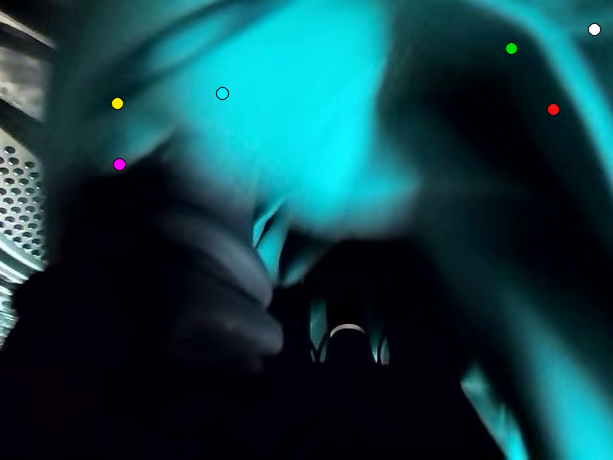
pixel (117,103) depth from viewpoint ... 70 millimetres
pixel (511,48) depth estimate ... 72 millimetres
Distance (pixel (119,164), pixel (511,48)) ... 98 millimetres
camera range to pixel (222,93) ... 71 millimetres
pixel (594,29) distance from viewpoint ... 66 millimetres
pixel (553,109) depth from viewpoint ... 71 millimetres
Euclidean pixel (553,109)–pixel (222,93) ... 78 millimetres
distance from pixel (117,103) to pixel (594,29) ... 110 millimetres
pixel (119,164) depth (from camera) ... 72 millimetres
